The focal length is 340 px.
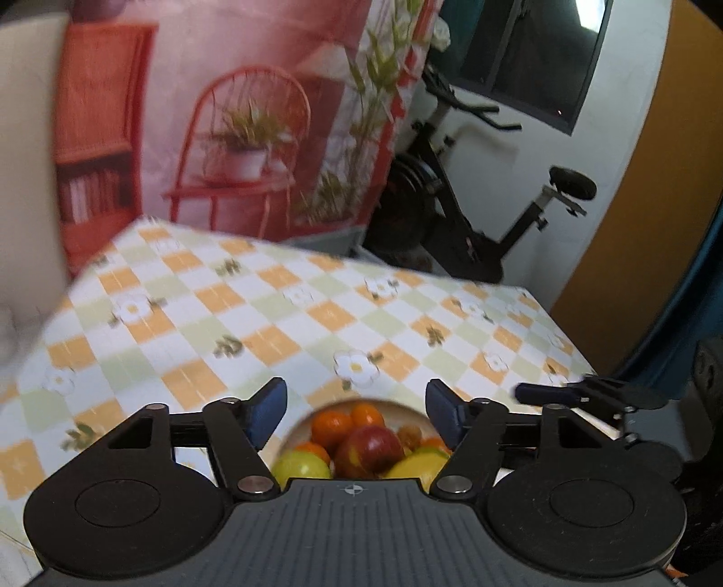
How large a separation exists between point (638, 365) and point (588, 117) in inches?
42.02

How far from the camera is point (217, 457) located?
69mm

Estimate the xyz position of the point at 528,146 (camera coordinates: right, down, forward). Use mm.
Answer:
(803, -733, 1286)

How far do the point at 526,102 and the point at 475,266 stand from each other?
0.913m

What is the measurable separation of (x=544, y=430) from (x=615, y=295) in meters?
1.015

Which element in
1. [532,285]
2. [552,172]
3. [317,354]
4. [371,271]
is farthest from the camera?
[532,285]

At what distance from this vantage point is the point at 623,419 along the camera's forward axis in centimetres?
16.8

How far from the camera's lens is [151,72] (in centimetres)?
50.1

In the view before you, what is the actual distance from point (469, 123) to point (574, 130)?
52.7 centimetres

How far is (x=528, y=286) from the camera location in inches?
58.78

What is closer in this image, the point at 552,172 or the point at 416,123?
the point at 552,172

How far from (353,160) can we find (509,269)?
0.910 meters

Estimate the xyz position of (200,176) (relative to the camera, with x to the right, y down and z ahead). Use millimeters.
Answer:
(-408, -343, 788)

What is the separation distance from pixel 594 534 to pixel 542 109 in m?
1.785

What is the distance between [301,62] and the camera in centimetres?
77.0

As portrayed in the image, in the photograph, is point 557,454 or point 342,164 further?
point 342,164

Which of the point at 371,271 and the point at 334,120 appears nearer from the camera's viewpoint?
the point at 371,271

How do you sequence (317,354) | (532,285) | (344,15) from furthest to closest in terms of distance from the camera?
(532,285), (344,15), (317,354)

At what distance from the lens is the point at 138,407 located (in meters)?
0.272

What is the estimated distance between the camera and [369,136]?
1183 mm

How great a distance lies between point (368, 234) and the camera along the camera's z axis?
1665mm

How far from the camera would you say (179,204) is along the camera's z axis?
30.99 inches

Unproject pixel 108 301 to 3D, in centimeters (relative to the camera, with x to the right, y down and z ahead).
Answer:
(-32.5, -0.5, 36.2)
